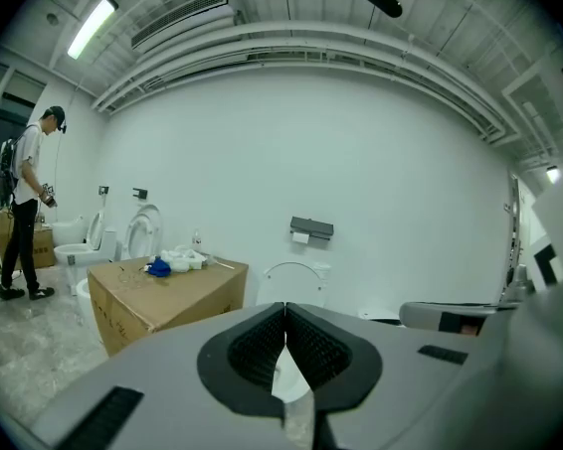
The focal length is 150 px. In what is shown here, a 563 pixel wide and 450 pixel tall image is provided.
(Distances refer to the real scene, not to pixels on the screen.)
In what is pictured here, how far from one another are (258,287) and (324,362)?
3.765 ft

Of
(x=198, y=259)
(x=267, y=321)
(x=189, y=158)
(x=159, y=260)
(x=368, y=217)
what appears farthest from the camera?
(x=189, y=158)

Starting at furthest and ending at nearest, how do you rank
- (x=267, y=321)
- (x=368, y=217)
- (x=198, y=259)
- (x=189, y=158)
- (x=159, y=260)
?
(x=189, y=158) → (x=368, y=217) → (x=198, y=259) → (x=159, y=260) → (x=267, y=321)

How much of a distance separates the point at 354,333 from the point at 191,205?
1.411 metres

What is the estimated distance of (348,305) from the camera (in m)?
1.013

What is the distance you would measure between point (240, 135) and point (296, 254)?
42.14 inches

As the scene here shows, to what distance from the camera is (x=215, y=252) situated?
1156 mm

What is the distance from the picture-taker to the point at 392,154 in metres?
0.968

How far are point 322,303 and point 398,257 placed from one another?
733 mm

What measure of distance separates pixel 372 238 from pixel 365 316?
544 millimetres

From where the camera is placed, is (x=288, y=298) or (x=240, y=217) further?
(x=240, y=217)

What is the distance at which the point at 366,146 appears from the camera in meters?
0.996

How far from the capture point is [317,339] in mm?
68

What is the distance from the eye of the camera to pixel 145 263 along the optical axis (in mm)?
684

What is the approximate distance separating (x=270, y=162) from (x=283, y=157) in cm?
11.2

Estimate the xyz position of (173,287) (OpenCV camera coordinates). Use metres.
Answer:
(-0.493, 0.285, 0.571)

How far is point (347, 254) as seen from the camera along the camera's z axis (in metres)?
1.023

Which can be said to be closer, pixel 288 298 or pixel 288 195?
pixel 288 298

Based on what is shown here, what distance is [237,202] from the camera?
44.37 inches

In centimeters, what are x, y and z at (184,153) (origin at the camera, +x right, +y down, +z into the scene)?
(-91.9, -68.3, 120.9)

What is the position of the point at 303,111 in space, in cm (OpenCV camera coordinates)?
(18.2, -93.1, 105.8)

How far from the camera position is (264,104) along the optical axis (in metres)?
1.103

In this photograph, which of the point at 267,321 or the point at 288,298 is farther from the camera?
the point at 288,298
